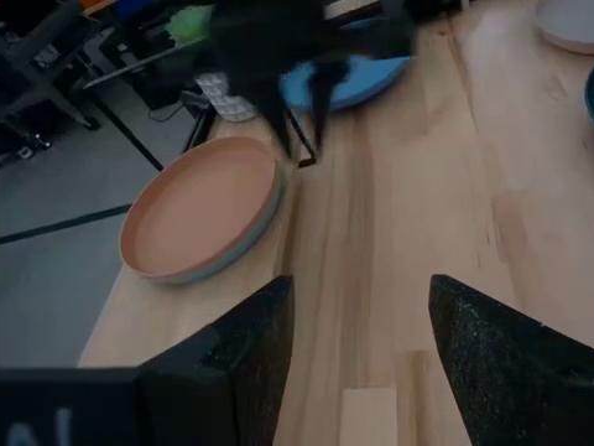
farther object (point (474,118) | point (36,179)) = point (36,179)
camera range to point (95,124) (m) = 3.44
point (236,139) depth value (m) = 0.47
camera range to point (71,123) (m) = 3.73
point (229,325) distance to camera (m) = 0.08
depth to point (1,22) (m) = 3.08
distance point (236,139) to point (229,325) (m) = 0.42
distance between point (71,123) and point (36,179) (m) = 0.73
